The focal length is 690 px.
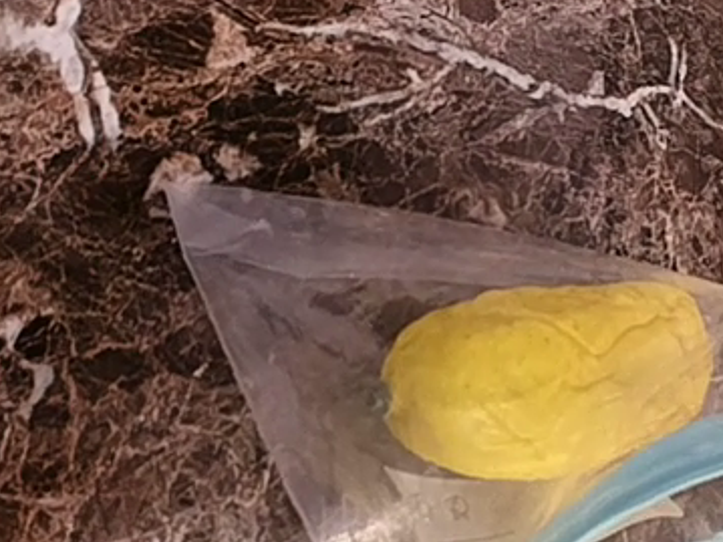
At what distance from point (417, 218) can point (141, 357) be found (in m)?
0.081

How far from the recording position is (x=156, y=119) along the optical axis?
14.6 centimetres

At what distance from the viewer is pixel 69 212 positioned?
0.134m

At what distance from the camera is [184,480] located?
14.3 cm

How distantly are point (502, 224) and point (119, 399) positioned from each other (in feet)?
0.388

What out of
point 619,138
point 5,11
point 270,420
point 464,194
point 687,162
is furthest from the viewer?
point 687,162

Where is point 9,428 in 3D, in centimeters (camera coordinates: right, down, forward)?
(-7.1, 3.0, 12.4)

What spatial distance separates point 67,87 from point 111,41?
0.048ft

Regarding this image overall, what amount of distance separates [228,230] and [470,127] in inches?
3.17

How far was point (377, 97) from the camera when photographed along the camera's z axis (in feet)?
0.584

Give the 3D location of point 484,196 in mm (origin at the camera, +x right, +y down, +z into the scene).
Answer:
(35, -22, 197)

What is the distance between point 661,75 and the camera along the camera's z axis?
257 millimetres

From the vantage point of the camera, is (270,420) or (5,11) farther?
(270,420)

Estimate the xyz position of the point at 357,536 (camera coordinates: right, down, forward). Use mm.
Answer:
(-2, 65, 161)

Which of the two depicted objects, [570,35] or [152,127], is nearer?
[152,127]

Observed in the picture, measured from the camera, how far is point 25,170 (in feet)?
0.425

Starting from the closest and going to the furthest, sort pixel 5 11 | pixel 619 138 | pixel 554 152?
pixel 5 11 < pixel 554 152 < pixel 619 138

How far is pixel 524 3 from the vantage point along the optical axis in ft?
0.698

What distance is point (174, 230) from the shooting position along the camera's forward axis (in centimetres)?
14.7

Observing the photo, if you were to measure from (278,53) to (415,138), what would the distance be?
4.4 centimetres

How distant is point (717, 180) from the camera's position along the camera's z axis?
27.7cm

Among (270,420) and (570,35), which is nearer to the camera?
(270,420)

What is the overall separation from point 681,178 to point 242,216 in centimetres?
18.9
